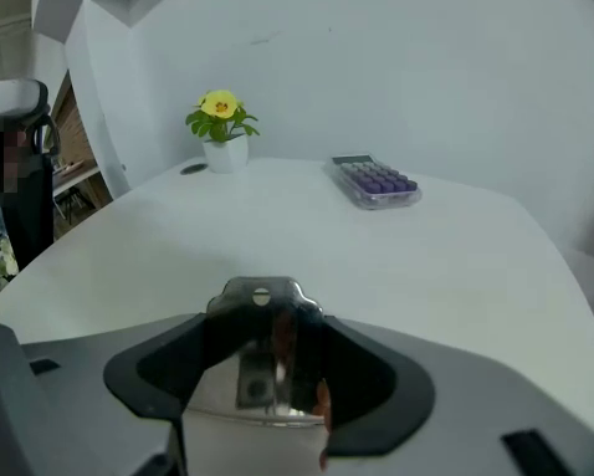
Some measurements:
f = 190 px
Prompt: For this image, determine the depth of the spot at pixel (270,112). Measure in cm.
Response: about 43.9 cm

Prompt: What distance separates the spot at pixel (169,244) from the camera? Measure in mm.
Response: about 186 mm

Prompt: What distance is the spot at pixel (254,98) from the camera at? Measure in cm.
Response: about 42.5 cm

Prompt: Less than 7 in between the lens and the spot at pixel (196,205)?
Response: no

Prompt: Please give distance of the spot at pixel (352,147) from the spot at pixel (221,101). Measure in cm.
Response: about 32.3 cm

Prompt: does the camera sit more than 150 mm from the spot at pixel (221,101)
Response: yes

